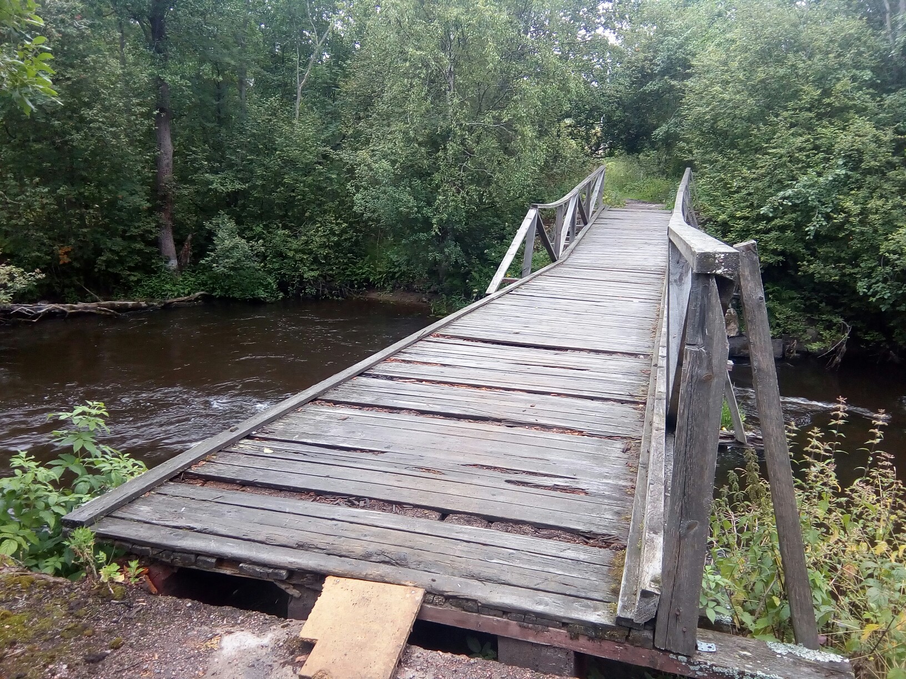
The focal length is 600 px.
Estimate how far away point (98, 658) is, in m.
1.867
